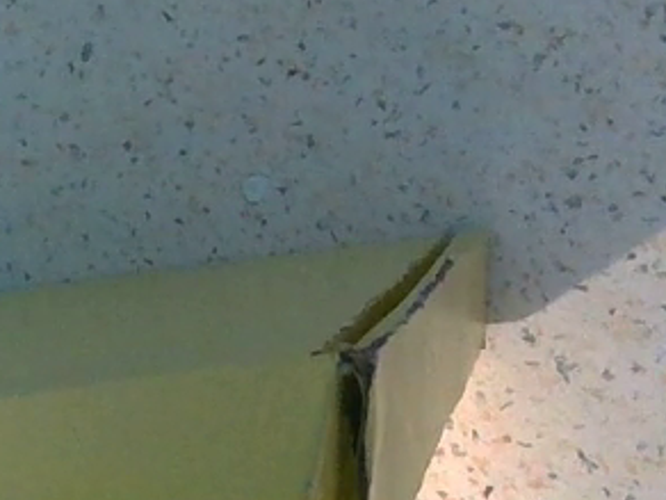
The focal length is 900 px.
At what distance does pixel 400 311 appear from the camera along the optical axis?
147 mm

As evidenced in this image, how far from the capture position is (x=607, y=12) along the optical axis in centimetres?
21.7

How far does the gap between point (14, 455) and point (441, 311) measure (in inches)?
3.16

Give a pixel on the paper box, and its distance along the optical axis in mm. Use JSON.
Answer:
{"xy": [19, 416], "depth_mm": 127}

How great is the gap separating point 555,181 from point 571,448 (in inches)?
2.65

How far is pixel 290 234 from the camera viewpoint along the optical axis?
242 millimetres

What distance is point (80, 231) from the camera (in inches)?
10.17

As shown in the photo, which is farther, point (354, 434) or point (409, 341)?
point (409, 341)

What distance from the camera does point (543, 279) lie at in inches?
8.90

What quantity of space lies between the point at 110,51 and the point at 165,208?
47 mm

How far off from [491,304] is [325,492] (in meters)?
0.139

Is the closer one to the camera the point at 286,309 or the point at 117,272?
the point at 286,309

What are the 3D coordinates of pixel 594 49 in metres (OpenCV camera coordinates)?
(0.063, -0.048, 0.219)

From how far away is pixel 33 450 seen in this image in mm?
117

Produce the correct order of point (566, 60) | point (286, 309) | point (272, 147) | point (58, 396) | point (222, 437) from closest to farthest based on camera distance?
point (222, 437) → point (58, 396) → point (286, 309) → point (566, 60) → point (272, 147)

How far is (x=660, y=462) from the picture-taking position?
0.729 ft

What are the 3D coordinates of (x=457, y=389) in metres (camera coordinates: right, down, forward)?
(0.026, 0.029, 0.187)

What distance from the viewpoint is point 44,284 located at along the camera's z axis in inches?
10.34
